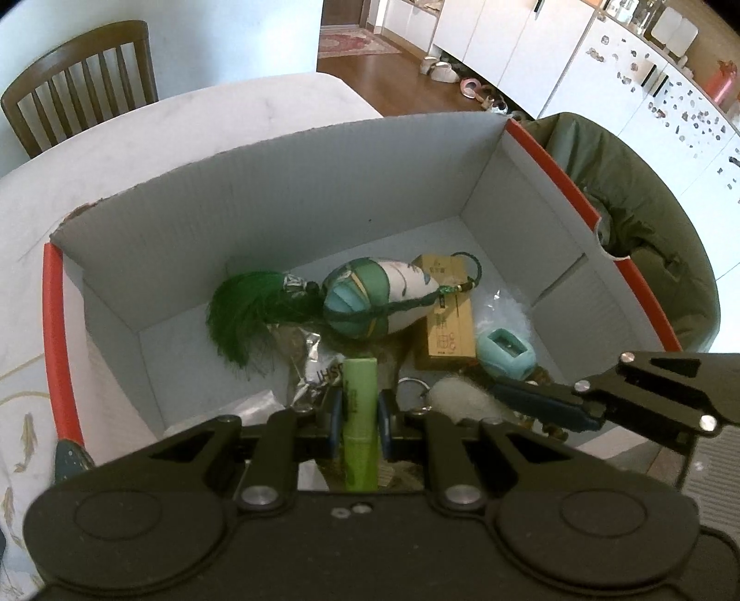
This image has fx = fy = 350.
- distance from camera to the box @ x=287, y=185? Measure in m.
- 0.170 m
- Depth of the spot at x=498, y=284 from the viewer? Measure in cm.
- 26.0 cm
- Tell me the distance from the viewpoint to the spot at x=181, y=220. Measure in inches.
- 5.9 in
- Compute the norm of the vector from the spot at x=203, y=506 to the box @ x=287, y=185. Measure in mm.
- 157 mm
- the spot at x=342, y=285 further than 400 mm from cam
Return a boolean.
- false
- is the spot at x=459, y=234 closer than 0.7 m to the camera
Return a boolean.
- true
